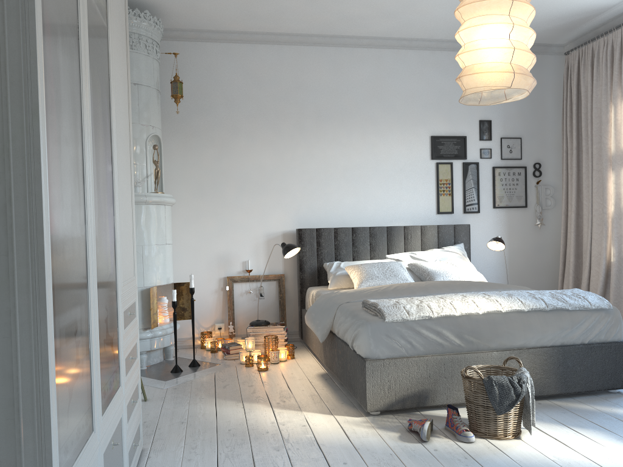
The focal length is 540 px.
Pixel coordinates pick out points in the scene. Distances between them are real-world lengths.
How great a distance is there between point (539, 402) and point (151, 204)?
2.98m

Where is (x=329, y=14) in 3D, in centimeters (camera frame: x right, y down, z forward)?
(15, -191, 448)

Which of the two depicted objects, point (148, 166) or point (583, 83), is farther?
point (583, 83)

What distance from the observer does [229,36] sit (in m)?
4.82

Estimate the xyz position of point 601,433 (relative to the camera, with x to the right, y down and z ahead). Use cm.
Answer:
(141, 92, 262)

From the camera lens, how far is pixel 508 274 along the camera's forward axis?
5.44 meters

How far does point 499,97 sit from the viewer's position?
8.24 feet

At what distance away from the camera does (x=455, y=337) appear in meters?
2.98

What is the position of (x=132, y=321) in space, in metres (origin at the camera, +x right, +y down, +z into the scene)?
(-0.79, 0.34, 2.39)

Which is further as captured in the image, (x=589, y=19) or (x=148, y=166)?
(x=589, y=19)

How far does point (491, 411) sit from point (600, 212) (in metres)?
2.97

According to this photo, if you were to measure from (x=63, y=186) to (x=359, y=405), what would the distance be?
200 cm

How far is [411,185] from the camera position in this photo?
5236 mm

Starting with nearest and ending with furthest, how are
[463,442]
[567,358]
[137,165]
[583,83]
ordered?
[463,442], [567,358], [137,165], [583,83]

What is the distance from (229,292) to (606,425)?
3.15 meters

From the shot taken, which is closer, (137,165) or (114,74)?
(114,74)

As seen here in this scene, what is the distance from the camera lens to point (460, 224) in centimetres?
533

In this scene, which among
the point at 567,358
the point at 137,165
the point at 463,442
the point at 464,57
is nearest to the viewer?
the point at 464,57

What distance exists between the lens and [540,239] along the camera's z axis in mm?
5501

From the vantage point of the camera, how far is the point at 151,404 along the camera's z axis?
3.25 meters

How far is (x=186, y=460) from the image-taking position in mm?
2434

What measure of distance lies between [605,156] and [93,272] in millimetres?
4458

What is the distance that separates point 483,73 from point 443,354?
1521 millimetres
